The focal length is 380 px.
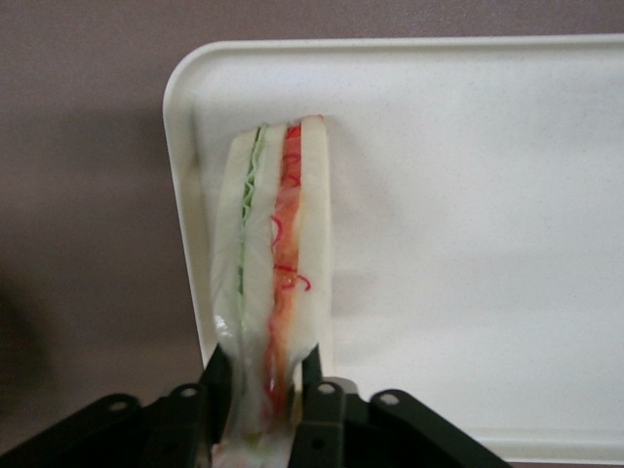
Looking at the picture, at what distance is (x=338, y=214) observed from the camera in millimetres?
212

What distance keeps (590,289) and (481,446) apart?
7.14 inches

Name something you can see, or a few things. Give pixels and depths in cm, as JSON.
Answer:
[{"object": "sandwich", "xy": [274, 264], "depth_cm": 14.5}, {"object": "cream tray", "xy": [468, 245], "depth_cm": 21.6}]

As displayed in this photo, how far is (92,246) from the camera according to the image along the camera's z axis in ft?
0.76

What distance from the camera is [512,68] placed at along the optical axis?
0.18 meters

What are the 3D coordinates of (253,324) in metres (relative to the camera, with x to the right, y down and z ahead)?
(-0.022, 0.031, 0.139)

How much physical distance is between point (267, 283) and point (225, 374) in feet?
0.12

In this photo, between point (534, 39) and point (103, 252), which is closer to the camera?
point (534, 39)

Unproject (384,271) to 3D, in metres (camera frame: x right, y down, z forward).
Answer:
(0.041, 0.019, 0.224)

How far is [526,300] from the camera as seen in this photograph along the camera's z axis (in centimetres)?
22.8

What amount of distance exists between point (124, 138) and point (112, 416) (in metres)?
0.15

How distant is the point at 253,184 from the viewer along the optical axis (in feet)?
0.53

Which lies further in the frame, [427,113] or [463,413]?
[463,413]

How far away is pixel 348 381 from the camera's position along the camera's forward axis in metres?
0.20

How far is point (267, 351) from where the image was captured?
0.449 feet

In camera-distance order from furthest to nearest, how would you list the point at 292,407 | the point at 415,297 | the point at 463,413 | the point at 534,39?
the point at 463,413, the point at 415,297, the point at 534,39, the point at 292,407

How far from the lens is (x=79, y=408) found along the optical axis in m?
0.28
